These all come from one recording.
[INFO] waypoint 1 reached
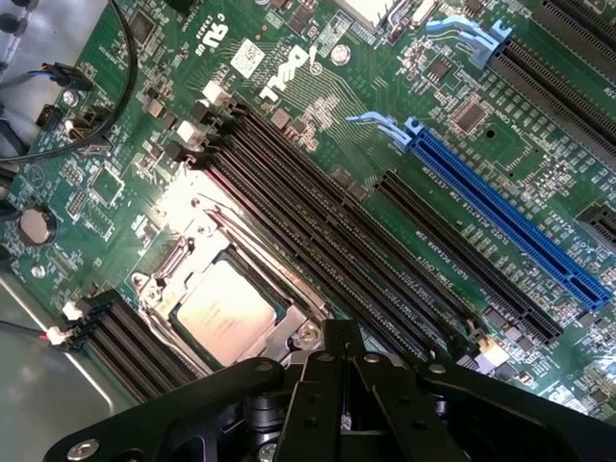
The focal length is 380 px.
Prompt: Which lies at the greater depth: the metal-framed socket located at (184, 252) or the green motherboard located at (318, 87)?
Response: The more distant is the metal-framed socket.

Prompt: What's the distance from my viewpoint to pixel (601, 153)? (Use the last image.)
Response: It's roughly 13.1 centimetres from the lens.

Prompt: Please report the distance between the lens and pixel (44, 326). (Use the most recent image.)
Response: Maybe 21.6 centimetres.

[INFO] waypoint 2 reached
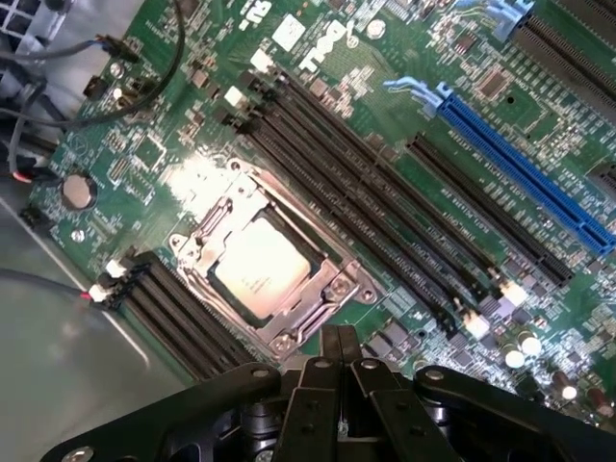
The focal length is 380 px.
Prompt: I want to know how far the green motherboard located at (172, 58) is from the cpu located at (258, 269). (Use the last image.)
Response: Close to 12.0 centimetres.

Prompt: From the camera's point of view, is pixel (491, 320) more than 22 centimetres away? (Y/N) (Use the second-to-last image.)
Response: N

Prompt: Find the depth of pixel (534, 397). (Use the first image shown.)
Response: I'd estimate 8.8 centimetres.

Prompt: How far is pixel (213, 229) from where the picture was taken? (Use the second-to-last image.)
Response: It's 17.7 centimetres away.

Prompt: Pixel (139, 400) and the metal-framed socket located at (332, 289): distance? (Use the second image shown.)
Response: About 12.1 centimetres.

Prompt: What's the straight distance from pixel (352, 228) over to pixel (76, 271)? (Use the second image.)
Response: Around 17.5 centimetres.

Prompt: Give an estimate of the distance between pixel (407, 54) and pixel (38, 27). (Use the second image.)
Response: Close to 22.4 centimetres.

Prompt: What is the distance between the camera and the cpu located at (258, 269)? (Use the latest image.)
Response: It's roughly 19.5 centimetres from the lens.

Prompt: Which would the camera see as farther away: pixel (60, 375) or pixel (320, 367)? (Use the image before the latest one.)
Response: Pixel (60, 375), by depth.

